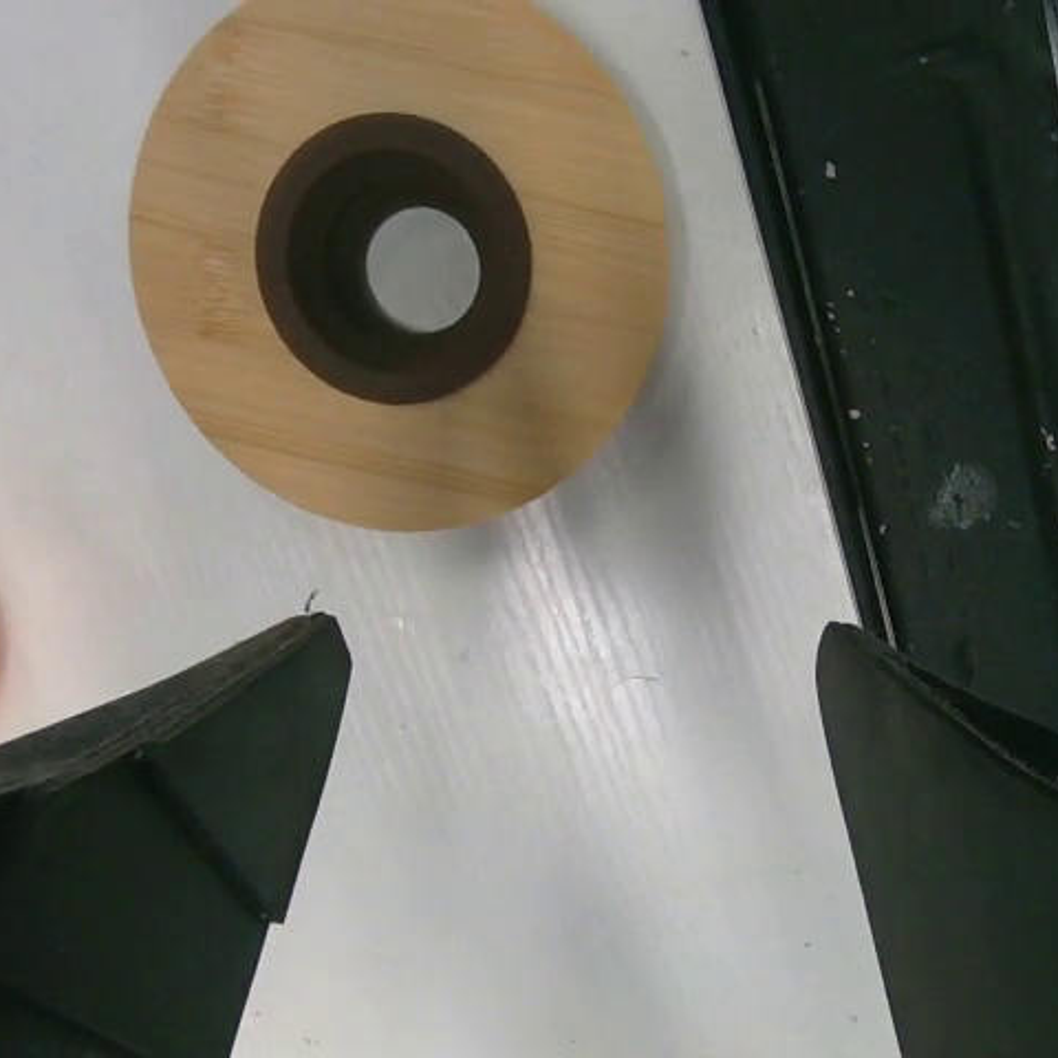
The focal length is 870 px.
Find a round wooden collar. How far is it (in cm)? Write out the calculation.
Pixel: (316, 120)
Edge pixels: (133, 265), (666, 265)
Span in pixels = 666 - 133 = 533 px
Actual span ≈ 11.8 cm
Distance from the camera = focal length · actual span / span in pixels = 870 · 11.8 / 533 = 19.3 cm
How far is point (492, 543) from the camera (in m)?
0.227
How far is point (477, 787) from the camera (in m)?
0.243
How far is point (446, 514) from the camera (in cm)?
20.0
